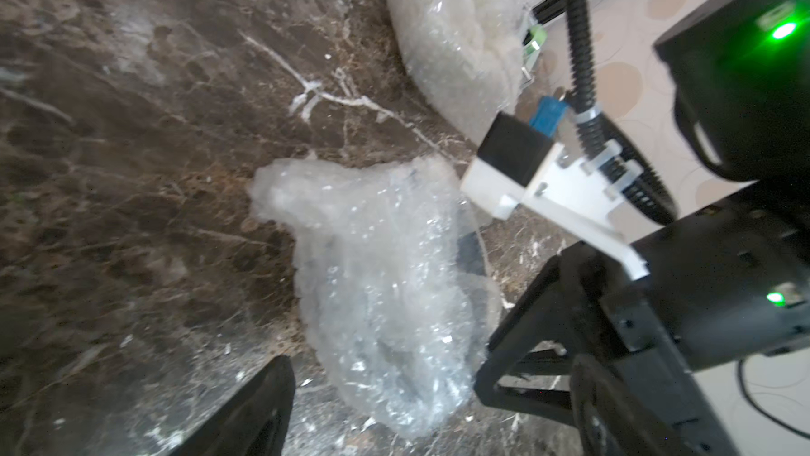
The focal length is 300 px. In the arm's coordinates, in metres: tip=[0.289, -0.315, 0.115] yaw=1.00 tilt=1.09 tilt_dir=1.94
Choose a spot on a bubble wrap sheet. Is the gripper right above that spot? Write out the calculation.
Bubble wrap sheet: at (399, 375)
Going straight down, the gripper lands at: (281, 349)
Offset right in the image ≈ 0.031 m
Offset up in the image ≈ -0.010 m
Image right, in the arm's axes = (cos(yaw), sin(yaw)) = (cos(1.00), sin(1.00)) = (0.540, 0.841)
Image up, in the arm's axes = (-sin(yaw), cos(yaw)) = (-0.841, 0.540)
Move = offset right * image right + offset up * image up = 0.031 * (0.540, 0.841) + (-0.010) * (-0.841, 0.540) = (0.025, 0.021) m
Target = tip + move = (0.289, -0.315) + (0.025, 0.021) = (0.314, -0.294) m
Distance to move = sqrt(0.025^2 + 0.021^2) = 0.033 m
Lined up (within 0.02 m)? 0.033 >= 0.02, so no
